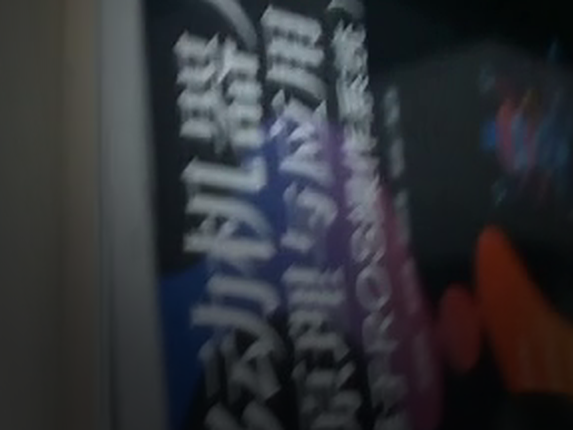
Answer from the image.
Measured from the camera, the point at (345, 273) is 36 cm away.
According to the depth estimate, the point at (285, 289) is 33 cm from the camera.
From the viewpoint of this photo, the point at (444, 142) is 41 cm away.
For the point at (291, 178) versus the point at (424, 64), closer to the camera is the point at (291, 178).
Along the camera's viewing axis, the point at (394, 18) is 41 cm out.
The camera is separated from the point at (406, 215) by 39 cm.
